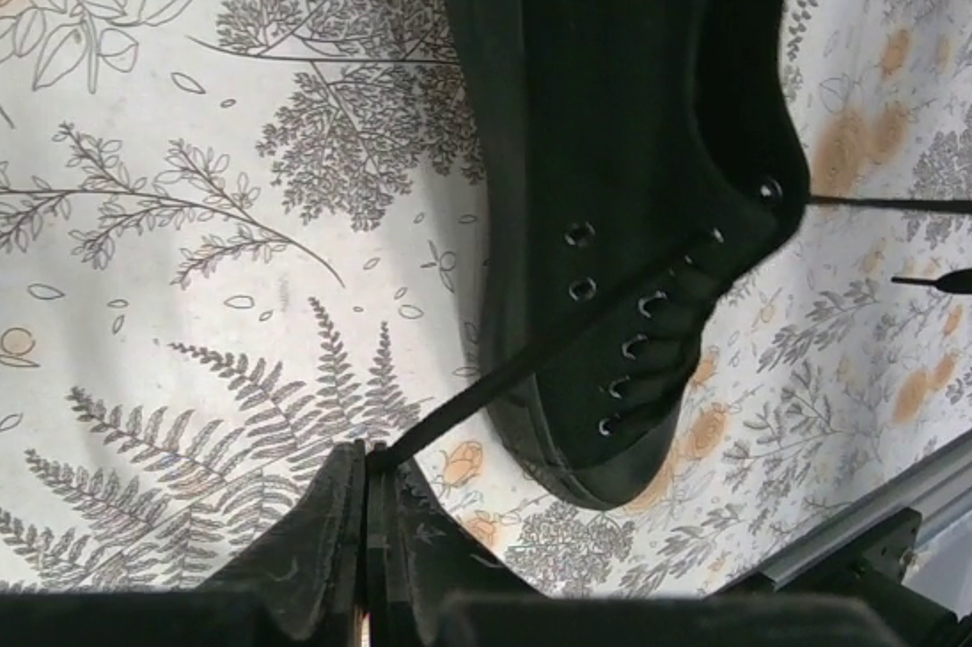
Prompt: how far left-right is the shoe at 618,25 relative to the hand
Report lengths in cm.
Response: right by 6.3 centimeters

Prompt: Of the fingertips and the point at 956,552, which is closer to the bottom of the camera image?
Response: the point at 956,552

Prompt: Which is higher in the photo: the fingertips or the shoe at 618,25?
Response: the shoe at 618,25

